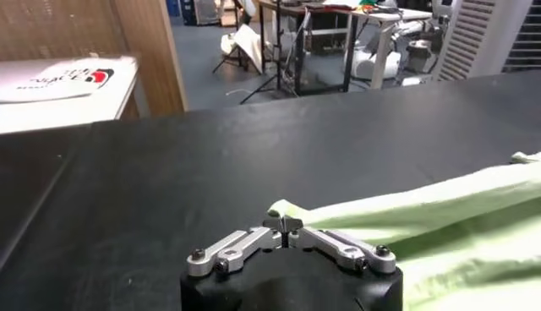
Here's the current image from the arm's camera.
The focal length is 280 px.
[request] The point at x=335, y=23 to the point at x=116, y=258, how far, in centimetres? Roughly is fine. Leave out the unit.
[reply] 418
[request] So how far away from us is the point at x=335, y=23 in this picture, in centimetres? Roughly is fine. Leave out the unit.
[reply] 383
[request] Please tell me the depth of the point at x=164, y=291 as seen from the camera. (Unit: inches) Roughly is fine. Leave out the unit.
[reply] 10
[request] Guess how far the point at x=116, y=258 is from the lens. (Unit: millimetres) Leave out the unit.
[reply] 291
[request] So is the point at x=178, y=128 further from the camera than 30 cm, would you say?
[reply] Yes.
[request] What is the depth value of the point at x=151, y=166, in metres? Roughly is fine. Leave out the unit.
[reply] 0.42
